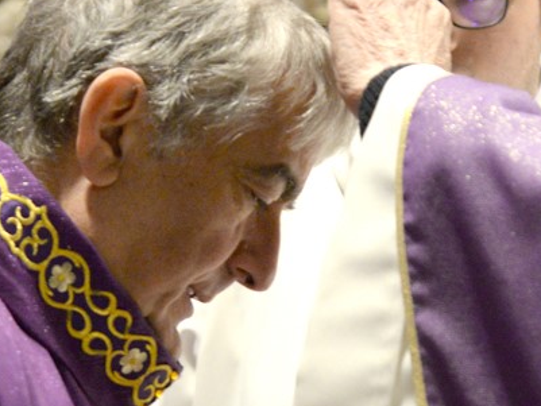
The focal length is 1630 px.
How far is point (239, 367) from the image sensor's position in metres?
2.93

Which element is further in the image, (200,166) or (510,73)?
(510,73)

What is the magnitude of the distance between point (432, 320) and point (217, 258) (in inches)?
12.3

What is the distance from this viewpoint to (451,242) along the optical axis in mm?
1846

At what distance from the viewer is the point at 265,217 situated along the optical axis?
82.2 inches

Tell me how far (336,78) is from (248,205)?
0.64 ft

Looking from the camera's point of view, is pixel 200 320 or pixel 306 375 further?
pixel 200 320

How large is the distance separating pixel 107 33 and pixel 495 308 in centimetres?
54

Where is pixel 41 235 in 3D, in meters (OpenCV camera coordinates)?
(-0.25, 0.04, 1.80)

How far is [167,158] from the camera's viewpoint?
6.30 feet

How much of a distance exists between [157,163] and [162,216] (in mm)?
64

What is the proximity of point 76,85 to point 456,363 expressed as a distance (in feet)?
1.77

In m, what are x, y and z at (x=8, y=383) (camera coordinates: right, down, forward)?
(-0.27, 0.18, 1.66)

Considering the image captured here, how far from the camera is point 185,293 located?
2.08m

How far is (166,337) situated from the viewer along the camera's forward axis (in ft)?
6.69

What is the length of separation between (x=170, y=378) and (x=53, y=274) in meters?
0.26

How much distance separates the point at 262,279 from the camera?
6.96 ft

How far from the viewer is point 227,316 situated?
9.90 feet

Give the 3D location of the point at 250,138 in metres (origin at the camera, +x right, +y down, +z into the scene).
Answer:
(-0.02, -0.08, 1.97)

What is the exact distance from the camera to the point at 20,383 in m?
1.69

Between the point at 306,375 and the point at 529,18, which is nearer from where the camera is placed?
the point at 306,375
